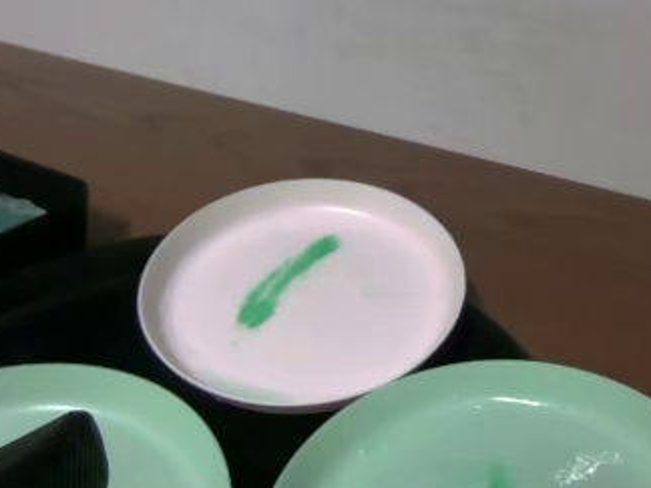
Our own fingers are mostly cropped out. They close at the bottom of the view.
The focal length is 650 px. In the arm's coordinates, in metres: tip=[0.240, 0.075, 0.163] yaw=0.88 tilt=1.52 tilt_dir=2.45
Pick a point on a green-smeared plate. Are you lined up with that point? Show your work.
Green-smeared plate: pixel (507, 476)
Where the gripper would land if lowered vertically: below the picture
Error right in the picture ~ 0.050 m
Error up in the picture ~ 0.140 m
Picture right, in the arm's axes = (cos(yaw), sin(yaw)) = (cos(0.88), sin(0.88)) = (0.637, 0.771)
Picture up, in the arm's axes = (-sin(yaw), cos(yaw)) = (-0.771, 0.637)
Move = error right * picture right + error up * picture up = 0.050 * (0.637, 0.771) + 0.140 * (-0.771, 0.637) = (-0.076, 0.128) m
Goal = tip + move = (0.240, 0.075) + (-0.076, 0.128) = (0.164, 0.203) m
Length of the move = sqrt((-0.076)**2 + 0.128**2) = 0.149 m
Lined up (within 0.02 m)? 0.149 >= 0.02, so no
